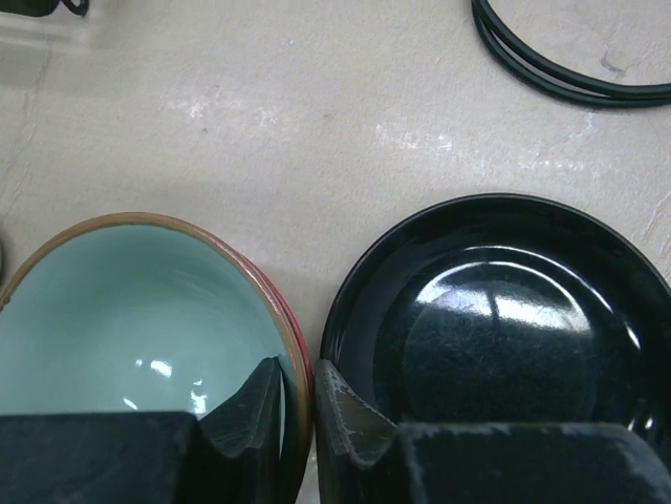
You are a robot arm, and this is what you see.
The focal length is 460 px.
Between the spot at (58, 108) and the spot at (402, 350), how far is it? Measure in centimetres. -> 21.6cm
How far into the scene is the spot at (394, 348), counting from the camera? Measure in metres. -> 0.206m
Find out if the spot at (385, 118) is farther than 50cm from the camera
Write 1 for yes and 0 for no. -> 0
